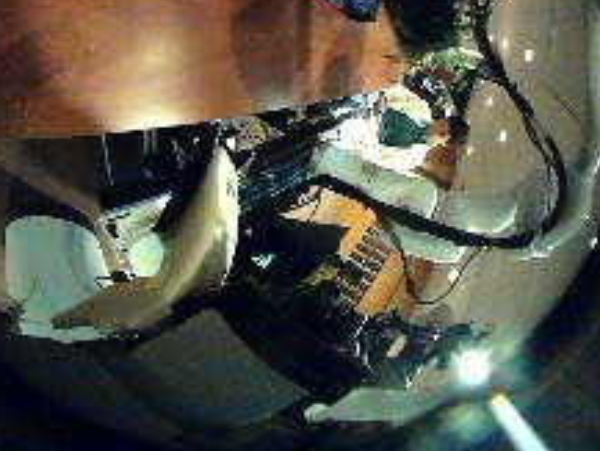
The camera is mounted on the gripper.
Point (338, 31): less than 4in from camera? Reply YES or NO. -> NO.
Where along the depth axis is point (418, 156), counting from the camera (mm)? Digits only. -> 1290
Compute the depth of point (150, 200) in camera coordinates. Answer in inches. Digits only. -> 9.4
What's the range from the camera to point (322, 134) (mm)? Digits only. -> 511
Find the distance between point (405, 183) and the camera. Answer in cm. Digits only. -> 50.4
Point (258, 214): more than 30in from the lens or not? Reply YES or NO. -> NO.
